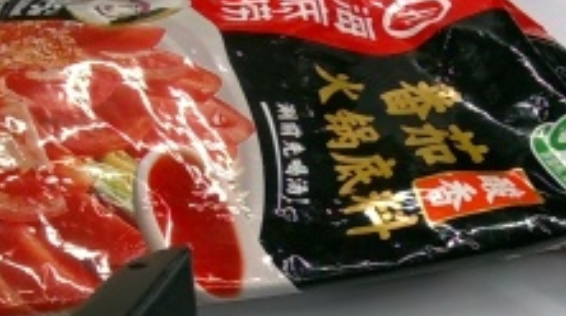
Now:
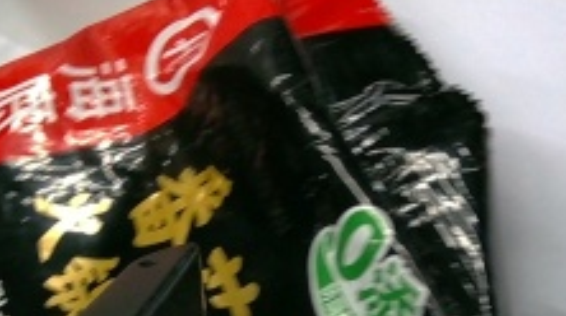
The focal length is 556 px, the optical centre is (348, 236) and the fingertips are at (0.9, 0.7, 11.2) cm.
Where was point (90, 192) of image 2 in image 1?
[350, 76]
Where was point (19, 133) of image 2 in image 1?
[306, 24]
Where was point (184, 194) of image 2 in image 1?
[422, 94]
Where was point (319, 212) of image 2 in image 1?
[538, 115]
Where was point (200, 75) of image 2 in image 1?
[439, 30]
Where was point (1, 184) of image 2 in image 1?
[293, 49]
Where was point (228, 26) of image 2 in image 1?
[462, 8]
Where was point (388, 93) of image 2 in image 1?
out of view
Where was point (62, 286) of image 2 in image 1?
[334, 121]
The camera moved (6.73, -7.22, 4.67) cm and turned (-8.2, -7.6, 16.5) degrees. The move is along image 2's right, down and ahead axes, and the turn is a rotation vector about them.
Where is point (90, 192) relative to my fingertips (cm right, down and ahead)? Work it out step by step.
In image 1: (350, 76)
Lens distortion: small
Without the rotation = (350, 76) rotated by (8.2, 7.6, -16.5) degrees = (365, -19)
Parallax in x = 365 - 90 = 275 px
Pixels from centre = 365 - 348 = 17 px
Depth = (focal length · move right - pixels from centre · move ahead) / parallax = (556 · 6.73 - 17 · 4.67) / 275 = (3741.88 - 79.39) / 275 = 3662.49 / 275 = 13.3 cm
Right of the camera = (x - centre x) · depth / focal length = (90 - 348) · 13.3 / 556 = -6.2 cm
Down from the camera = (y - centre y) · depth / focal length = (192 - 236) · 13.3 / 556 = -1.1 cm
Offset = (right, down, depth) - fingertips = (-6.2, -1.1, 13.3) - (0.9, 0.7, 11.2) = (-7.1, -1.8, 2.1) cm
Between the fingers? no
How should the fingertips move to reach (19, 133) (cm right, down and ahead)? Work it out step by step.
In image 1: (306, 24)
Lens distortion: small
Without the rotation = (306, 24) rotated by (8.2, 7.6, -16.5) degrees = (305, -58)
Parallax in x = 305 - 19 = 286 px
Pixels from centre = 305 - 348 = -43 px
Depth = (focal length · move right - pixels from centre · move ahead) / parallax = (556 · 6.73 - (-43) · 4.67) / 286 = (3741.88 - (-200.81)) / 286 = 3942.69 / 286 = 13.8 cm
Right of the camera = (x - centre x) · depth / focal length = (19 - 348) · 13.8 / 556 = -8.2 cm
Down from the camera = (y - centre y) · depth / focal length = (133 - 236) · 13.8 / 556 = -2.6 cm
Offset = (right, down, depth) - fingertips = (-8.2, -2.6, 13.8) - (0.9, 0.7, 11.2) = (-9.1, -3.3, 2.6) cm
Between the fingers? no
